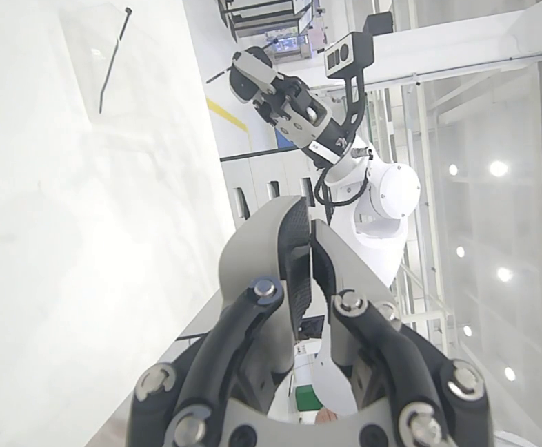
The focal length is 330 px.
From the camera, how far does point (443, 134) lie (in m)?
4.069

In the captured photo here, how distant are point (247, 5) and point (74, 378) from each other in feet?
13.015

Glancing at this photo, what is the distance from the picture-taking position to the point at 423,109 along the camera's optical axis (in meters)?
4.264

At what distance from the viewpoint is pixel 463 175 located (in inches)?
148.49

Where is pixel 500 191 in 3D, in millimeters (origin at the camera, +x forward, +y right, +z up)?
(3190, 2568, 365)

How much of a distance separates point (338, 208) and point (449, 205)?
448.7cm

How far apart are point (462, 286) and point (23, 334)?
16.147 feet

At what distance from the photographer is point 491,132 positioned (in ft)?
10.517

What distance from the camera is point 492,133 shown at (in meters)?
3.186

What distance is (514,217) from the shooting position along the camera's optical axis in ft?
10.053

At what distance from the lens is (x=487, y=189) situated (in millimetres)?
3383

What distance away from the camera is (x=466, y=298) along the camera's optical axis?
4076mm

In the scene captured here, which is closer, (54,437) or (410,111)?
(54,437)

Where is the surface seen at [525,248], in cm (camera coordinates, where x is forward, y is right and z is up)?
(297.5, 267.8, -26.0)

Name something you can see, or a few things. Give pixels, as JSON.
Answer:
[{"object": "clear plastic sheet", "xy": [83, 43]}]

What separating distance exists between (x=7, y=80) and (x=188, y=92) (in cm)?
33.9

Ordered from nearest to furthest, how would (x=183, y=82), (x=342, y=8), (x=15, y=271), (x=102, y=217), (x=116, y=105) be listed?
(x=15, y=271)
(x=102, y=217)
(x=116, y=105)
(x=183, y=82)
(x=342, y=8)

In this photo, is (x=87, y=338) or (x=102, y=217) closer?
(x=87, y=338)
